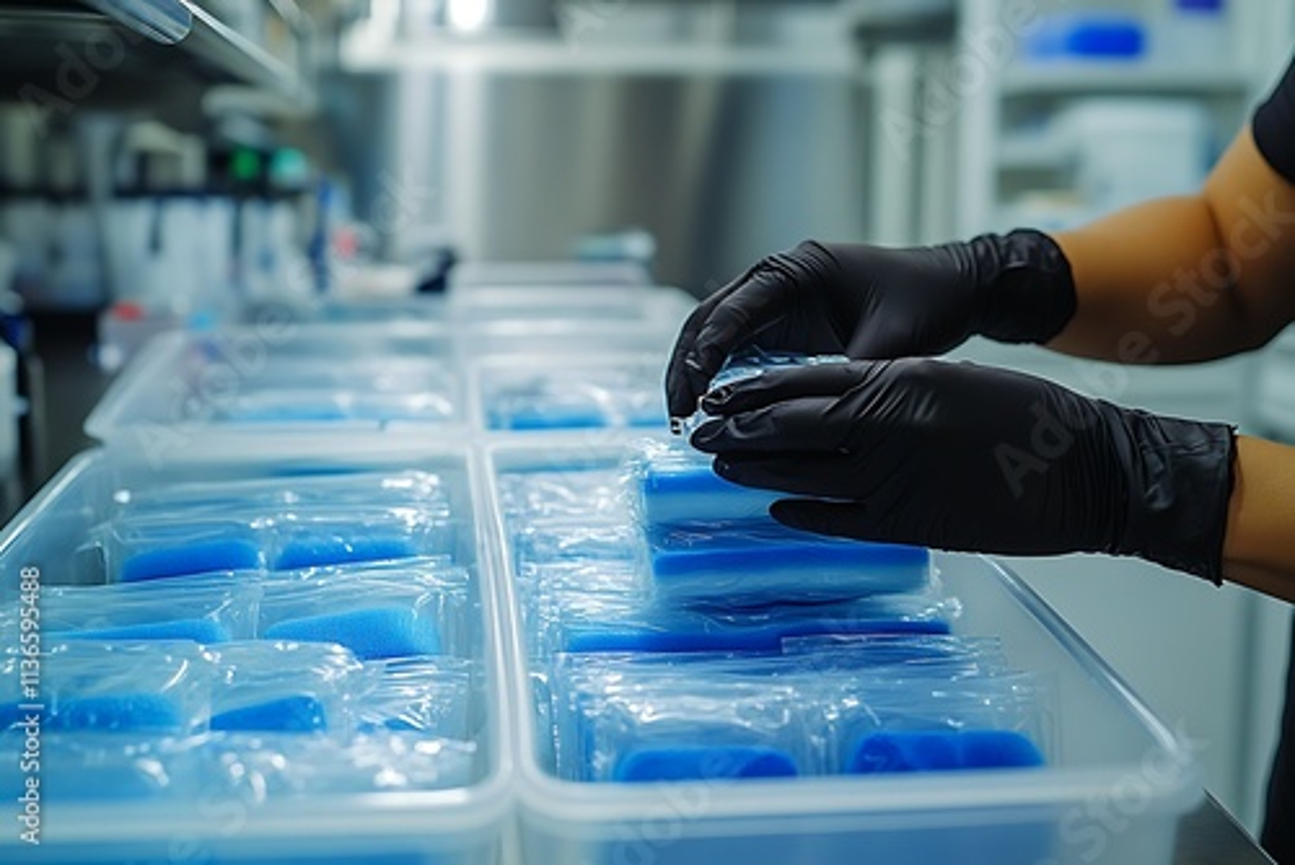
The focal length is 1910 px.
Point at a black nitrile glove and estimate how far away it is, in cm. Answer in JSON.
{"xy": [972, 459], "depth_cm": 78.2}
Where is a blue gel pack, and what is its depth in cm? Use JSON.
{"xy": [734, 635], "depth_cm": 77.8}
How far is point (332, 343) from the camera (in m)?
1.507
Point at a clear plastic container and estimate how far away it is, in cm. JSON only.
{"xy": [571, 392], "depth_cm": 120.8}
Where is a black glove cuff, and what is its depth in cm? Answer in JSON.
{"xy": [1177, 490], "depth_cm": 81.2}
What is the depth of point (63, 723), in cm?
69.1
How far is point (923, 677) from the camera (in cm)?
74.6
